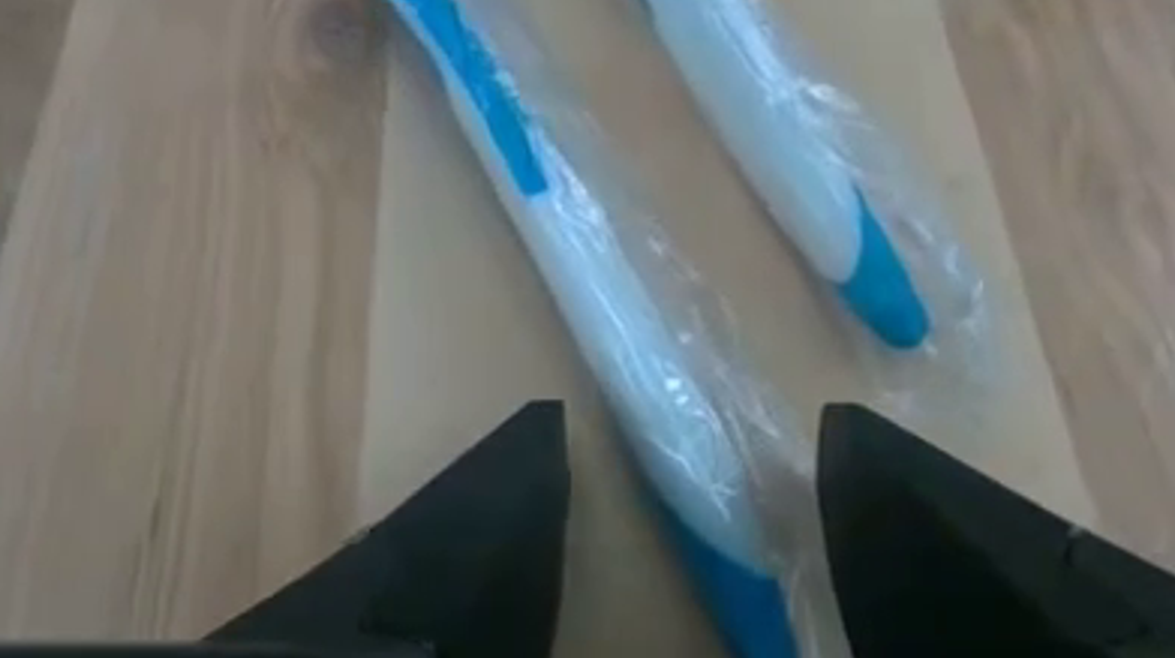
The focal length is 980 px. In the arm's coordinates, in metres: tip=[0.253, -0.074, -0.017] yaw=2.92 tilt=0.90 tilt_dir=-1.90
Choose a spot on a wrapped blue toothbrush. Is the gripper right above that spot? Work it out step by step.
Wrapped blue toothbrush: at (554, 238)
Going straight down, the gripper lands at: (706, 445)
Offset right in the picture ≈ -0.019 m
Offset up in the picture ≈ 0.019 m
Picture right, in the arm's axes = (cos(yaw), sin(yaw)) = (cos(2.92), sin(2.92)) = (-0.976, 0.220)
Picture up, in the arm's axes = (-sin(yaw), cos(yaw)) = (-0.220, -0.976)
Move = offset right × picture right + offset up × picture up = -0.019 × (-0.976, 0.220) + 0.019 × (-0.220, -0.976) = (0.014, -0.023) m
Target = tip + move = (0.253, -0.074) + (0.014, -0.023) = (0.267, -0.097) m
Distance to move = √(0.014² + (-0.023)²) = 0.027 m
Lined up (within 0.02 m)? 0.027 ≥ 0.02, so no
